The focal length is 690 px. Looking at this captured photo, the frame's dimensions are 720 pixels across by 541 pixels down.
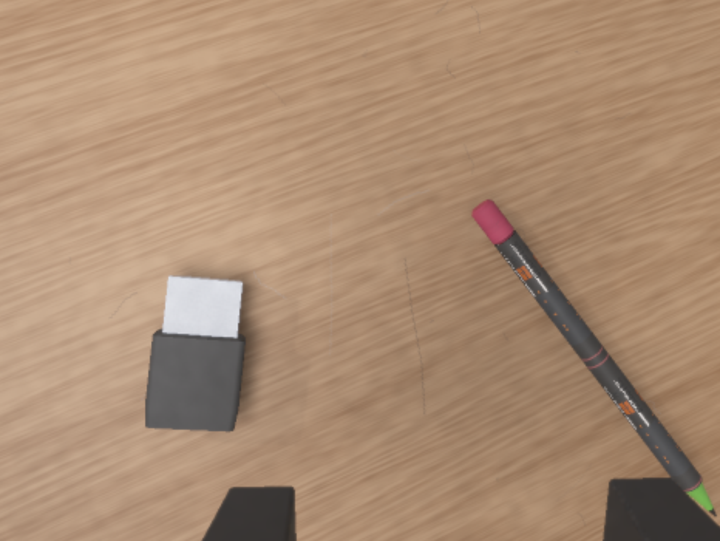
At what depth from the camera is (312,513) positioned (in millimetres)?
217

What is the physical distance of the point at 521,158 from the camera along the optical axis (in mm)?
224

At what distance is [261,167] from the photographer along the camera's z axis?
210 millimetres

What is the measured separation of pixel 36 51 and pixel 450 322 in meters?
0.149

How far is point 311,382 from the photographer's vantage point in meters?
0.216

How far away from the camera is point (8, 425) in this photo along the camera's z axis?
201 millimetres

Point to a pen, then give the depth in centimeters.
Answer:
(590, 350), 22.2 centimeters

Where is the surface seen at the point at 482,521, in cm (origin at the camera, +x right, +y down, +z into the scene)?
(4.0, 8.1, 22.7)

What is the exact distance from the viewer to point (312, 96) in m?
0.212

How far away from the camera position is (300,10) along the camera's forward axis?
210mm

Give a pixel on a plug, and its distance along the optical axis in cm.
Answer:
(196, 357), 19.6 cm

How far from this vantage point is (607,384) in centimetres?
22.5

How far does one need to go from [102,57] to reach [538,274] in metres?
0.149

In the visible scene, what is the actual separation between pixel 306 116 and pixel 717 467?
7.27 inches

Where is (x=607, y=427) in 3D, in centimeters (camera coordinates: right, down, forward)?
(8.3, 5.2, 23.3)
